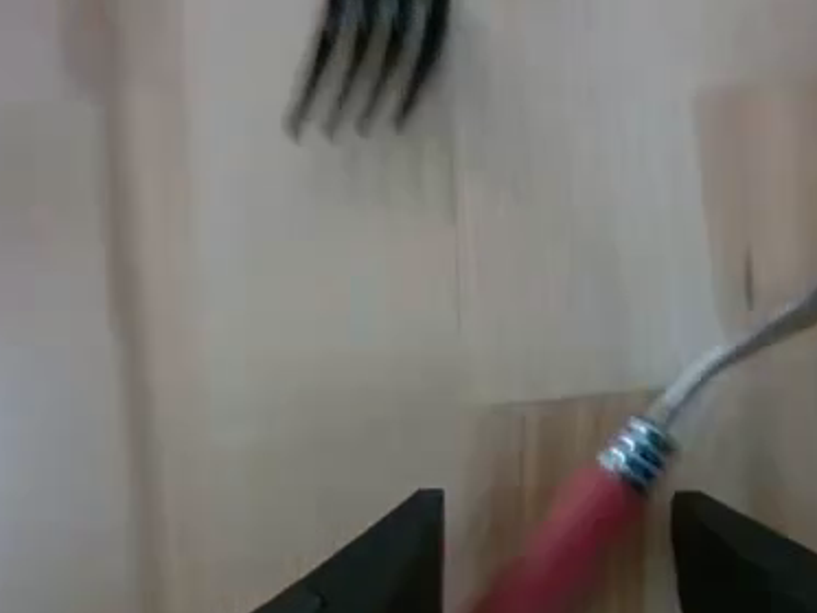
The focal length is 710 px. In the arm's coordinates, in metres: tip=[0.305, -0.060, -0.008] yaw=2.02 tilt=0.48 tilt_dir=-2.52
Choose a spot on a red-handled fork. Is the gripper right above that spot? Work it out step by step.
Red-handled fork: pixel (546, 576)
Where the gripper would land: (562, 519)
Offset right in the picture ≈ -0.002 m
Offset up in the picture ≈ -0.009 m
Picture right, in the arm's axes = (cos(yaw), sin(yaw)) = (cos(2.02), sin(2.02)) = (-0.434, 0.901)
Picture up, in the arm's axes = (-sin(yaw), cos(yaw)) = (-0.901, -0.434)
Move = offset right × picture right + offset up × picture up = -0.002 × (-0.434, 0.901) + (-0.009) × (-0.901, -0.434) = (0.009, 0.002) m
Target = tip + move = (0.305, -0.060) + (0.009, 0.002) = (0.314, -0.058) m
Distance to move = √(0.009² + 0.002²) = 0.009 m
Lined up (within 0.02 m)? 0.009 < 0.02, so yes
